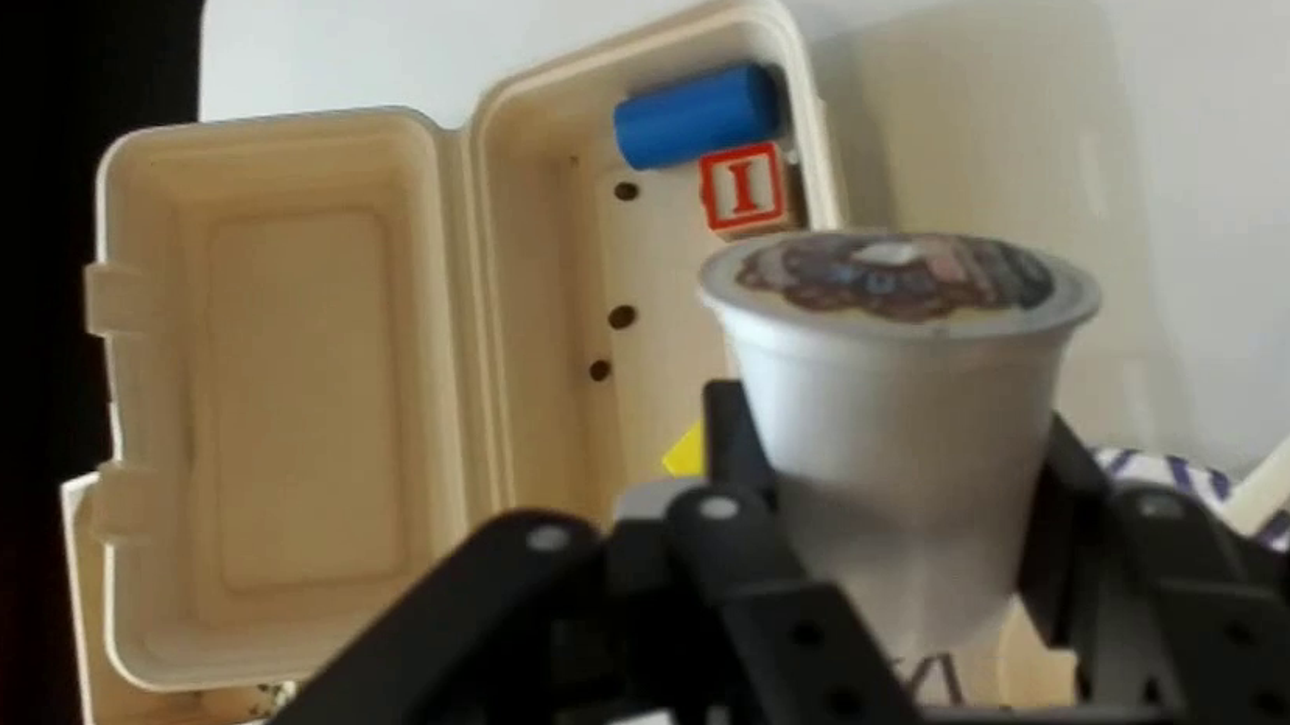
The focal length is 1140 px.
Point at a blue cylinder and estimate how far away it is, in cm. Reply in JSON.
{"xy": [716, 114], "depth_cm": 44.4}
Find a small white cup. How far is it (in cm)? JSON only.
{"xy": [895, 332], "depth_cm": 12.9}
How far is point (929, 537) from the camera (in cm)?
14.0
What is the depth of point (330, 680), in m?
0.097
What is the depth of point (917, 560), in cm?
14.1
